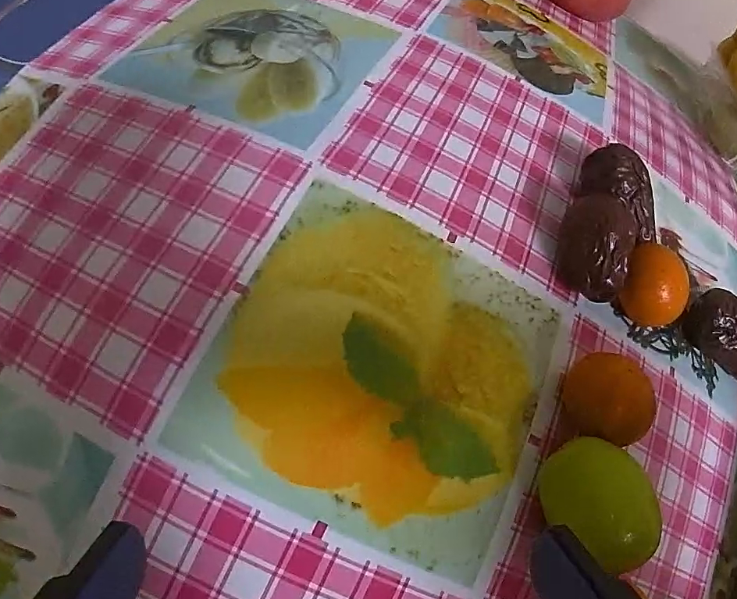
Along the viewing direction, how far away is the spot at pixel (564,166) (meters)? 0.226 m
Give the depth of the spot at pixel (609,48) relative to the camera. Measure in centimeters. 31.5 cm
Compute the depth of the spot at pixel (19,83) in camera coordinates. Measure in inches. 7.1 in
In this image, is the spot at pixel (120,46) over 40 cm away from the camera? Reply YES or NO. NO
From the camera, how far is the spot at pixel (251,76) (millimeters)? 204 mm
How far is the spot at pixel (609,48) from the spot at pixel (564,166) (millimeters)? 189 mm
